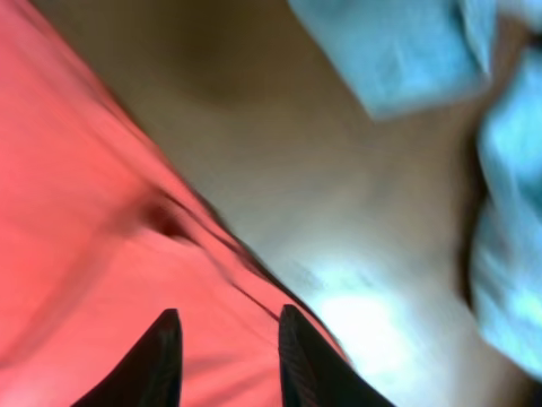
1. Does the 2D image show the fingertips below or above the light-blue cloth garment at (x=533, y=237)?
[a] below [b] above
a
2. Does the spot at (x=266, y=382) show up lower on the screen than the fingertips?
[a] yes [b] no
a
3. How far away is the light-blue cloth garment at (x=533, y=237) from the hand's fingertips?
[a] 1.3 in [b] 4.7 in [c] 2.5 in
b
